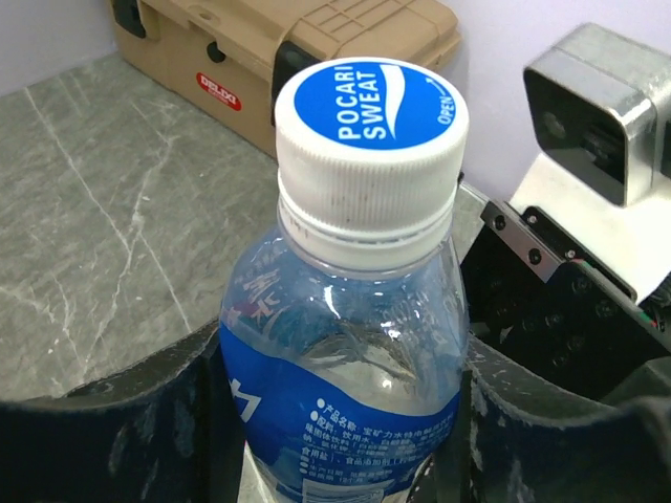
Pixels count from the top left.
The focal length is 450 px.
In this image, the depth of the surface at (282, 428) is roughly 8.9 cm.
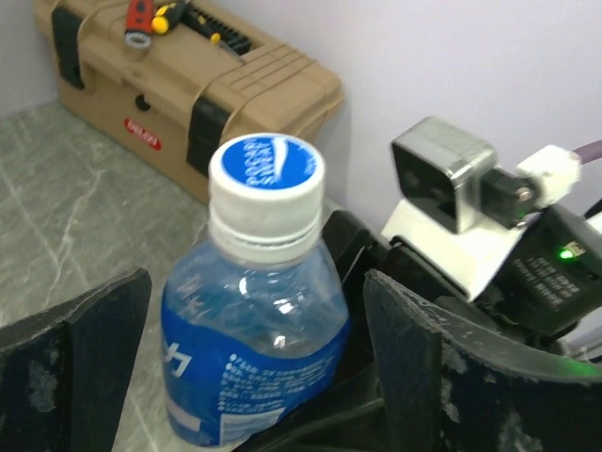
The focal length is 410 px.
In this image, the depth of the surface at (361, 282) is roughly 21.8 cm.
